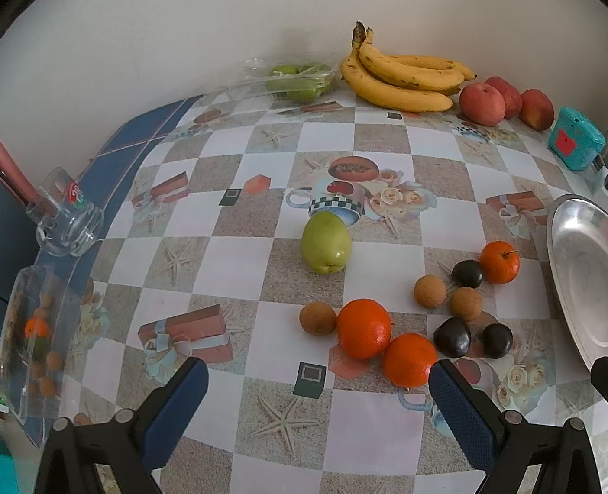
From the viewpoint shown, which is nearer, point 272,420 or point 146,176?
point 272,420

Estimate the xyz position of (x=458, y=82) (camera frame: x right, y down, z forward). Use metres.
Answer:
(0.220, -0.254, 0.291)

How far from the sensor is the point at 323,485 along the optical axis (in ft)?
0.41

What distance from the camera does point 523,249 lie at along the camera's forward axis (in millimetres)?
198

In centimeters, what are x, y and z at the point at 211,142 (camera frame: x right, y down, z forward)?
(-13.1, -15.1, 34.2)

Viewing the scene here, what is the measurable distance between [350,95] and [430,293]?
346 mm

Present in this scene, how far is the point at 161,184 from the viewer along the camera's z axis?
1.045 feet

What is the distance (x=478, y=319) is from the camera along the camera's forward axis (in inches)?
6.83

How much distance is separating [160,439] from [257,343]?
0.14m

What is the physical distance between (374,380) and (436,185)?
0.20 m

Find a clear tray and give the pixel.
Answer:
[30, 345]

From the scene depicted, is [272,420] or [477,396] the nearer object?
[477,396]

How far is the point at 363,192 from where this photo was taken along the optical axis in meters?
0.26

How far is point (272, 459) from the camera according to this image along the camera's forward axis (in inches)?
5.58

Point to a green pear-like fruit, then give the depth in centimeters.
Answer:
(325, 243), 19.2 centimeters

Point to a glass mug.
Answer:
(67,217)

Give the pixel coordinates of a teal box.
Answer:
[576, 139]

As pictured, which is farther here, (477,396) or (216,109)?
(216,109)

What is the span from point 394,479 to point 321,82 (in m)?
0.46

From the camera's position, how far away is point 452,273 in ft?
0.61

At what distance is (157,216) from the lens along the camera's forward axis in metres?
0.29
